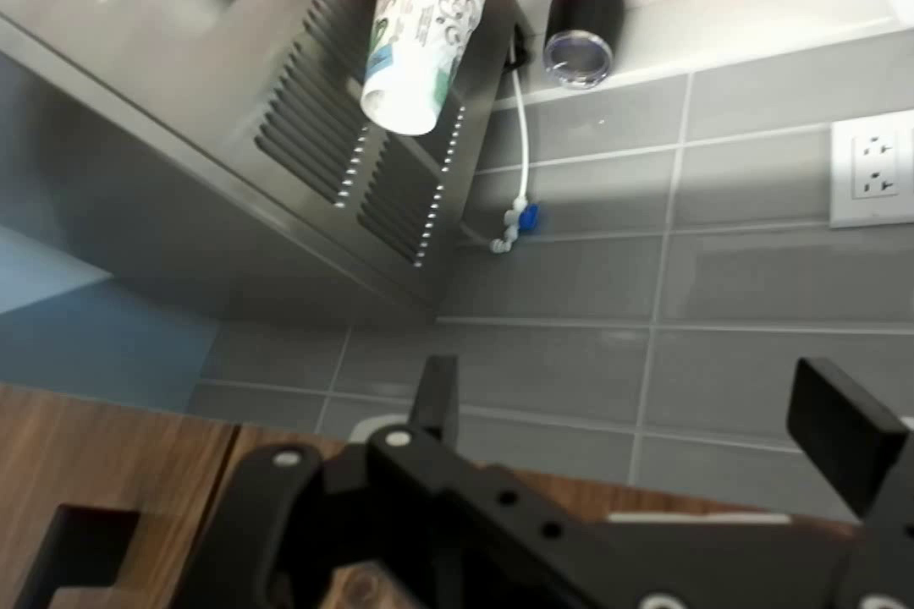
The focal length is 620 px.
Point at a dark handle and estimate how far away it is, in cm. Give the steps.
Pixel: (86, 536)
Edges: (40, 545), (117, 577)
Apparent span = sqrt((117 - 40)^2 + (577 - 545)^2) = 83 px
Physical span ≈ 3.7 cm
Distance from the camera = focal length * physical span / apparent span = 620 * 3.7 / 83 = 27.6 cm
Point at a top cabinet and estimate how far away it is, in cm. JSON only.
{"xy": [145, 460], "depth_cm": 32.4}
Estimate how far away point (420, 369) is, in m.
0.762
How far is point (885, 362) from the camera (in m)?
0.509
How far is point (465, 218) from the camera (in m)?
0.815
